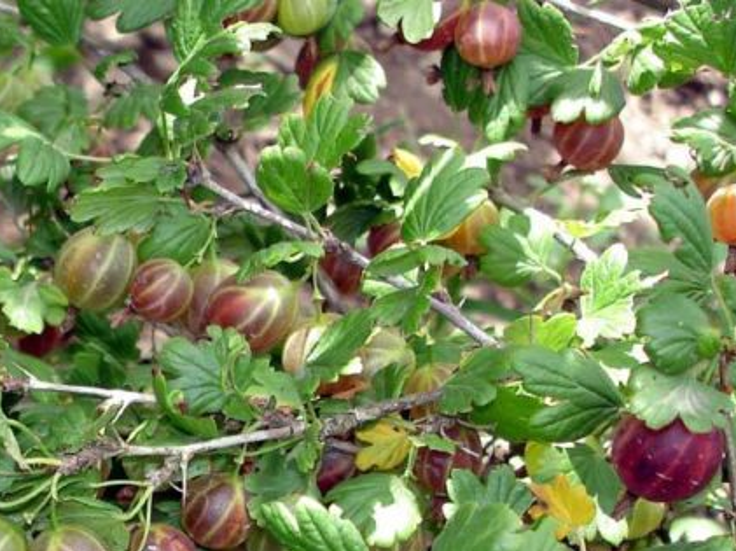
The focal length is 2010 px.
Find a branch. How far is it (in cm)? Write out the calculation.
Position in the image: (243, 438)
Opposite edges: (58, 469), (439, 396)
Apparent size = √((439 − 58)² + (469 − 396)²) = 388 px
Actual size ≈ 7.9 cm
Distance from the camera = focal length × actual size ÷ apparent size = 2010 × 7.9 ÷ 388 = 40.9 cm
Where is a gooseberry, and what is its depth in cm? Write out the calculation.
Position in the image: (665, 459)
Opposite edges: (612, 455), (721, 462)
Apparent size = √((721 − 612)² + (462 − 455)²) = 109 px
Actual size ≈ 2.0 cm
Distance from the camera = focal length × actual size ÷ apparent size = 2010 × 2.0 ÷ 109 = 36.9 cm
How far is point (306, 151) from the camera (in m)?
0.421
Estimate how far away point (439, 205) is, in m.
0.411
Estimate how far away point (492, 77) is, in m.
0.485
